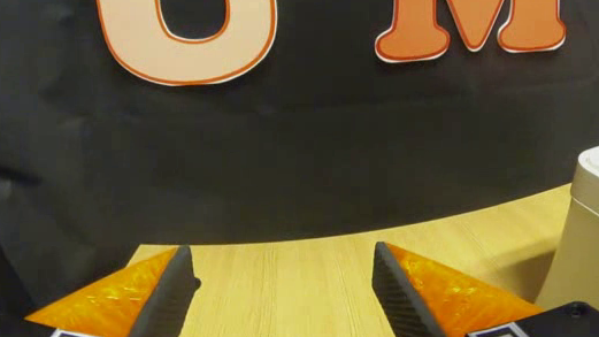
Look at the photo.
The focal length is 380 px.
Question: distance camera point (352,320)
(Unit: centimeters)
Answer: approximately 47.2cm

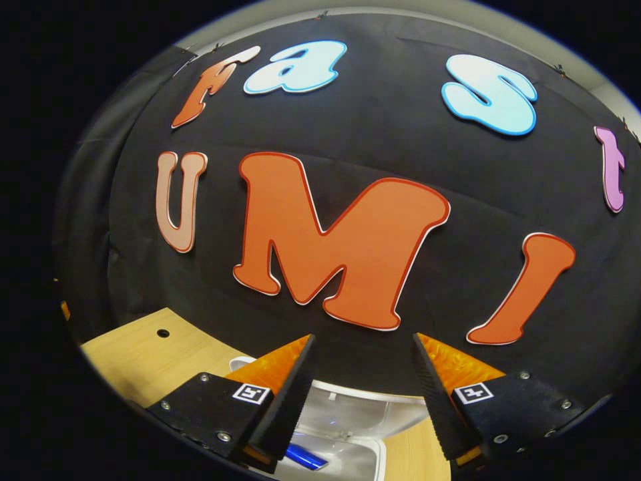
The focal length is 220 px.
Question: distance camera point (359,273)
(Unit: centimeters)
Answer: approximately 33.4cm

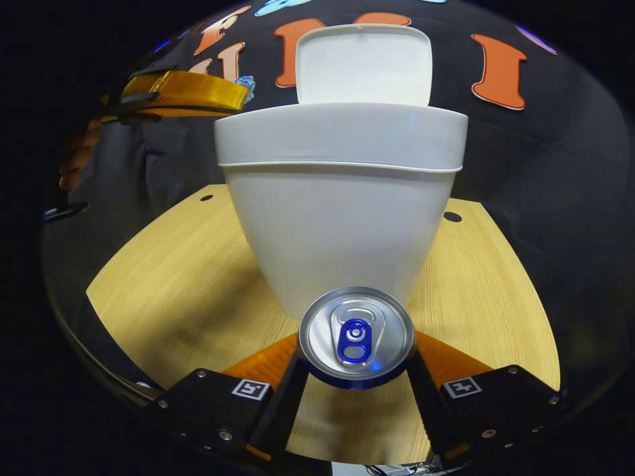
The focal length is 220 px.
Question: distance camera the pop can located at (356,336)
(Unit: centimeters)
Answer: approximately 10.2cm

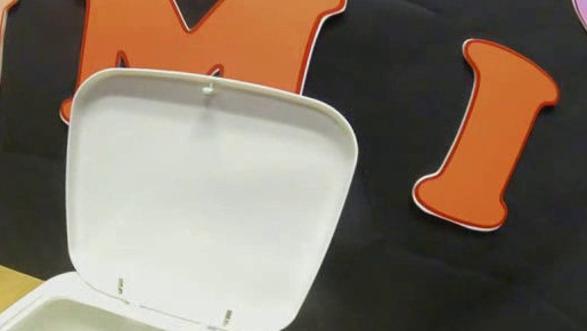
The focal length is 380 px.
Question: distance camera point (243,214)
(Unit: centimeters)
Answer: approximately 23.6cm

